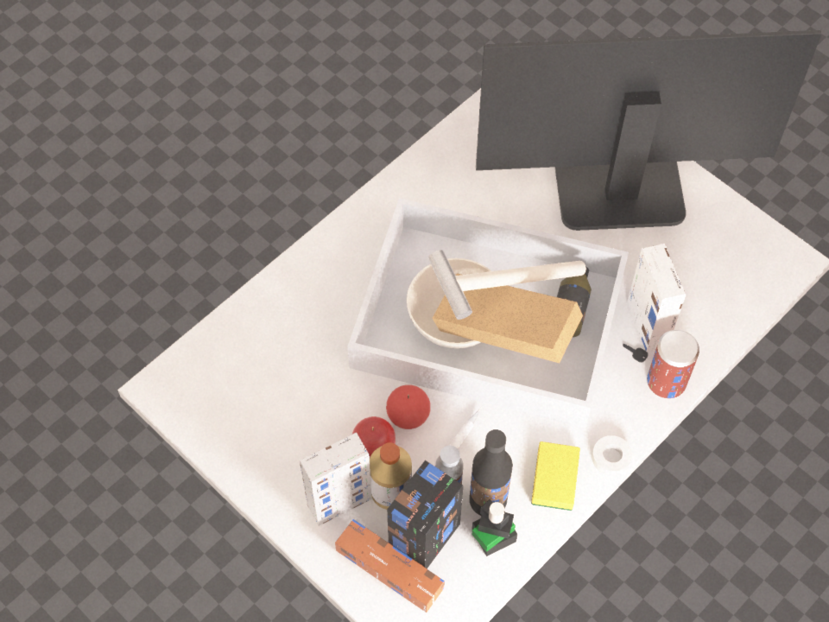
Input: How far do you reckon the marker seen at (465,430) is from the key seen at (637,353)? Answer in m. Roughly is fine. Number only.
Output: 0.3
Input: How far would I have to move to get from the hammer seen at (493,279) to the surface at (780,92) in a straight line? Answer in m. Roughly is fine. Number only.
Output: 0.6
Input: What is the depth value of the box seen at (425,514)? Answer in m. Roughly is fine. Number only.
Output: 2.0
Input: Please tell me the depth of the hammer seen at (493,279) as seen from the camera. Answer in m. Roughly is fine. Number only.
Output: 2.2
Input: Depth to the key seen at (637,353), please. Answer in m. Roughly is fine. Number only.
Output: 2.3
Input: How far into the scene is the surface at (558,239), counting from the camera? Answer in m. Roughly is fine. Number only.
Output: 2.3
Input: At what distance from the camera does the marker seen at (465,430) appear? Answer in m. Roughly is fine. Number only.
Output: 2.2
